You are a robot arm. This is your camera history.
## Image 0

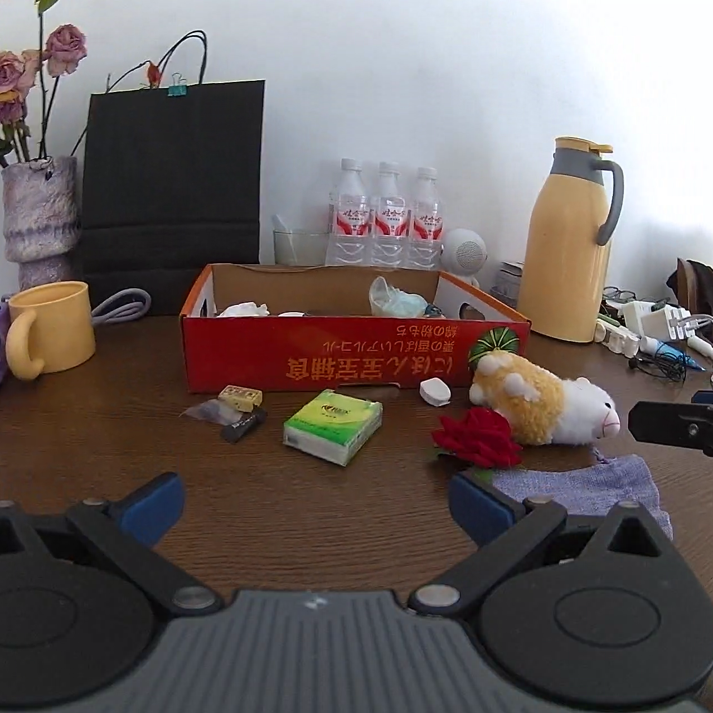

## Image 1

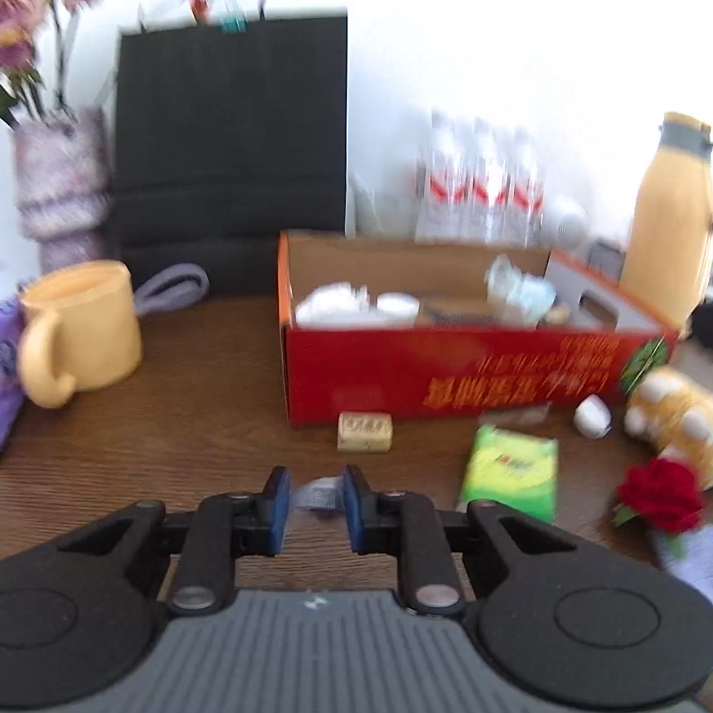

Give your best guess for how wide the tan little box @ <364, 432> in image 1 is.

3.3 cm

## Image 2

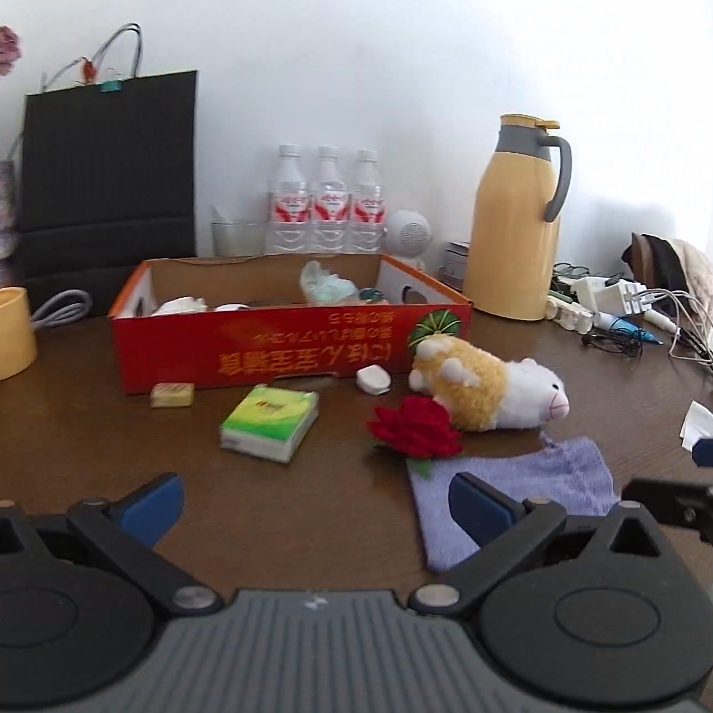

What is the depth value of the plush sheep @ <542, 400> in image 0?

28.1 cm

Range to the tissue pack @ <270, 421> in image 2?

28.1 cm

